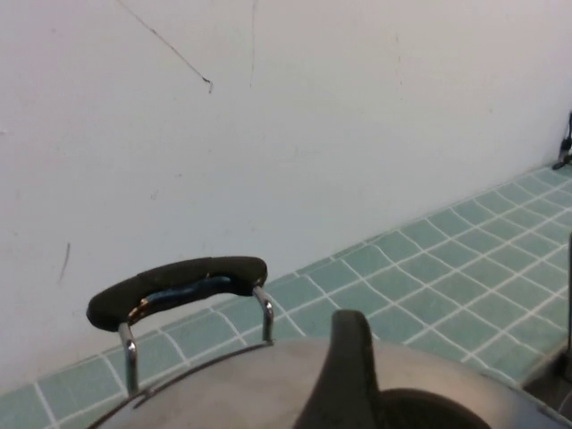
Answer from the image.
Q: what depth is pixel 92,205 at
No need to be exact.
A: 39 cm from the camera.
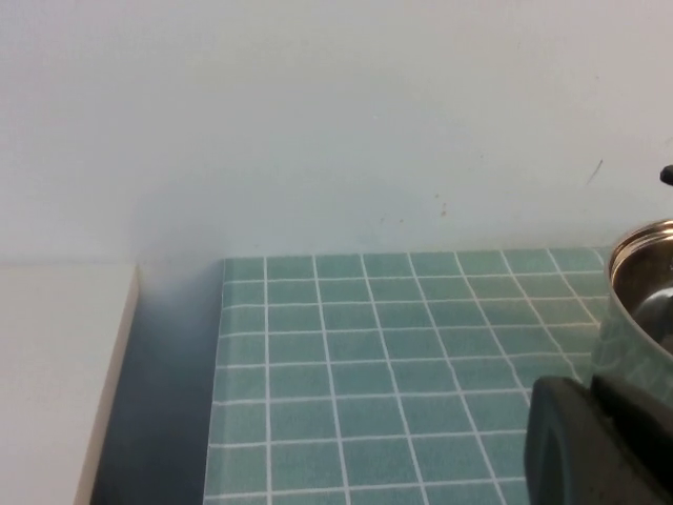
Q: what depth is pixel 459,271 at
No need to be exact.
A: 65 cm from the camera.
